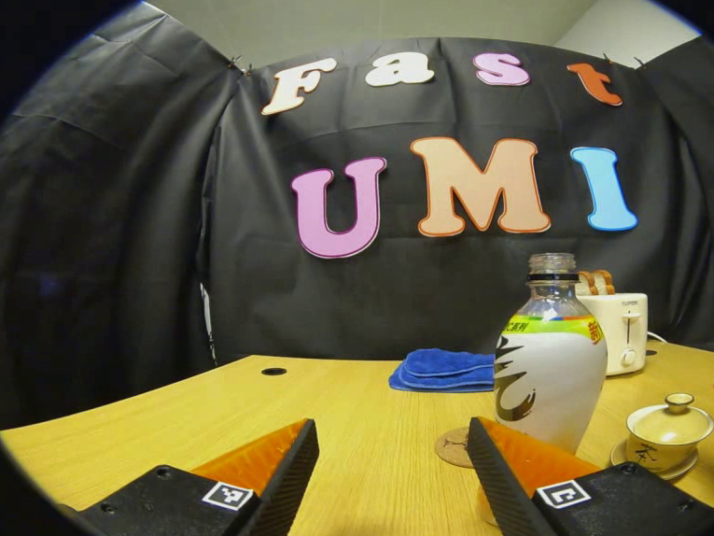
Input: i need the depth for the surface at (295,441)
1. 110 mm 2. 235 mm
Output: 1. 110 mm
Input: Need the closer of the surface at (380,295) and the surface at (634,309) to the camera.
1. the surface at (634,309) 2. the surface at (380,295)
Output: 1. the surface at (634,309)
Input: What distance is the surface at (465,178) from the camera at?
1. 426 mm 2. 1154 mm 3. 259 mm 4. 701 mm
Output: 4. 701 mm
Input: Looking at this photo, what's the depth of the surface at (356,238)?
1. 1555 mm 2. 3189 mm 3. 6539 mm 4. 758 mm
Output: 4. 758 mm
